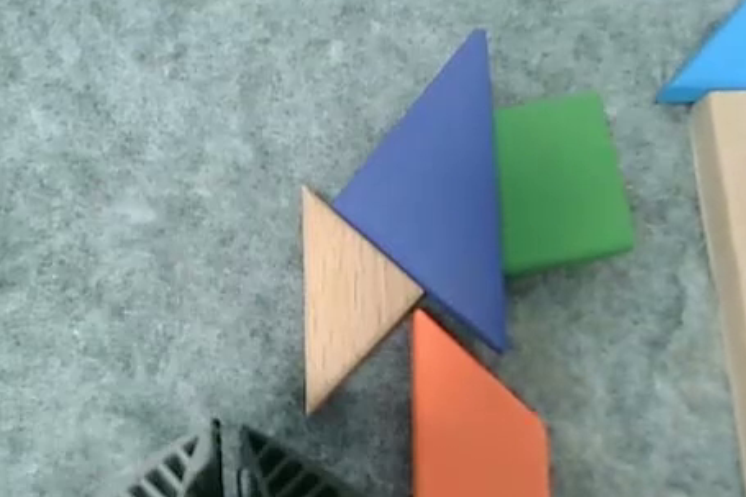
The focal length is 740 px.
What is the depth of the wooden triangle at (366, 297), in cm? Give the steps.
True size ≈ 2.2 cm
Edge pixels: (303, 299), (421, 297)
Size in pixels = √((421 - 303)² + (299 - 297)²) = 118 px
Depth = focal length × true size / size in pixels = 740 × 2.2 / 118 = 13.8 cm
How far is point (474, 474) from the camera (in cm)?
12.2
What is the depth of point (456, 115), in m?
0.136
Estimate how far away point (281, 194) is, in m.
0.151
